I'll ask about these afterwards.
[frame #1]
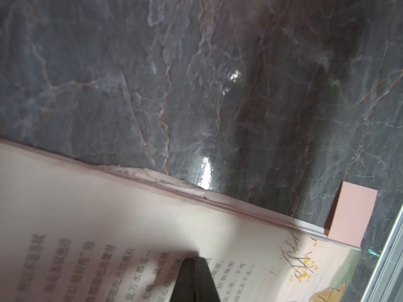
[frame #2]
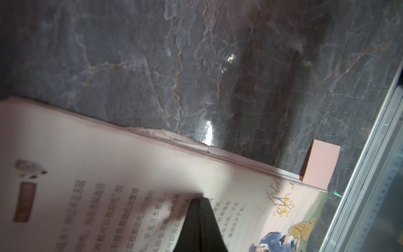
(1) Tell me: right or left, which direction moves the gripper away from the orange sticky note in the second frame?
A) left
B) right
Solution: A
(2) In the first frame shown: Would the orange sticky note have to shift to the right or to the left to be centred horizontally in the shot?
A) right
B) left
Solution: B
